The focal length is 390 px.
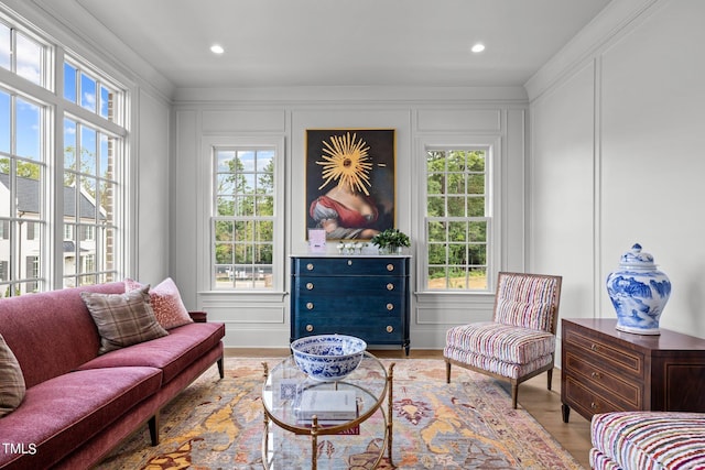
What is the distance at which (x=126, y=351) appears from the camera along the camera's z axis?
2.57 m

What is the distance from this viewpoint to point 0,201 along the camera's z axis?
8.34 ft

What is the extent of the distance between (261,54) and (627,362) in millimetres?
3770

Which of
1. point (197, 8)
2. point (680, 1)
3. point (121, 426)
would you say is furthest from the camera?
point (197, 8)

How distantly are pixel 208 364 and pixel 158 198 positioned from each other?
2.12m

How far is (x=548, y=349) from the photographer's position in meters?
3.12

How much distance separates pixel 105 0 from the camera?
289cm

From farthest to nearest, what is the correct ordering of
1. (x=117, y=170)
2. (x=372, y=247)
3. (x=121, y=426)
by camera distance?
(x=372, y=247) → (x=117, y=170) → (x=121, y=426)

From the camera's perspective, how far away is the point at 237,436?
2.44 meters

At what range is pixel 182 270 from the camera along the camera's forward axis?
4.58 meters

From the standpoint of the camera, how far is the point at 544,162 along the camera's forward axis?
418cm

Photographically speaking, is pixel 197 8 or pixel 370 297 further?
pixel 370 297

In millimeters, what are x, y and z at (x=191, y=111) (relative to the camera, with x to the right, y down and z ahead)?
(-1918, -1466, 4582)

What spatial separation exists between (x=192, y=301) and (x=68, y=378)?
2489 mm

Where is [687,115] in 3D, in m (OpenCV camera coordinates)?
(2.04, -0.73, 2.34)

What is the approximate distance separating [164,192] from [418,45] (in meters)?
3.16

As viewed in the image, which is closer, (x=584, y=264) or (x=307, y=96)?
(x=584, y=264)

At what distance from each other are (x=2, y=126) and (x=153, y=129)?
1.71 metres

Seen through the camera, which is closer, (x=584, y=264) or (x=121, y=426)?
(x=121, y=426)

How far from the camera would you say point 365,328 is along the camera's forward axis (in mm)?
4059

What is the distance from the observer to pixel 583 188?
344 centimetres

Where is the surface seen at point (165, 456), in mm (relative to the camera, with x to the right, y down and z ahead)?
(-1070, 1269, 2209)

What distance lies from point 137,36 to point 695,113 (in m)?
4.24
